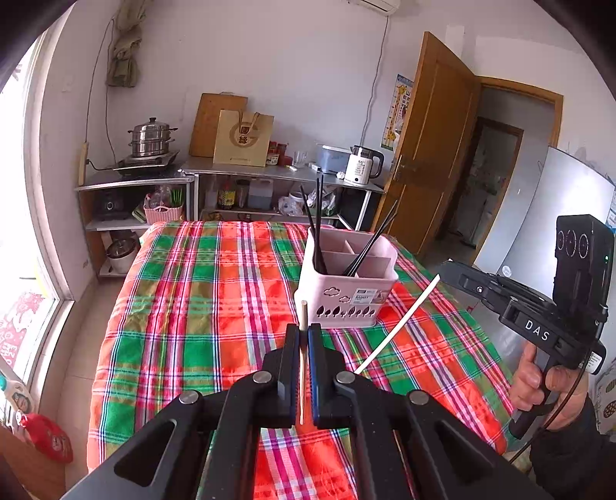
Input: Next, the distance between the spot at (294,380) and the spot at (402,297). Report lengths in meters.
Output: Straight line: 0.489 m.
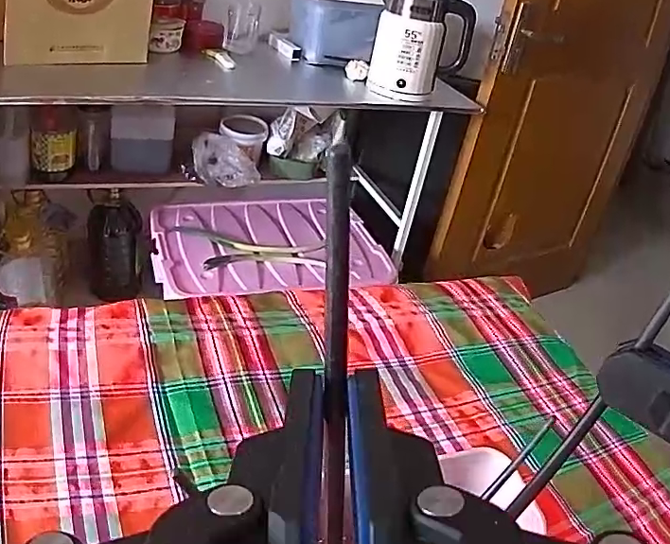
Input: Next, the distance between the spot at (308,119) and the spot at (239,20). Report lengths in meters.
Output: Straight line: 0.325 m.
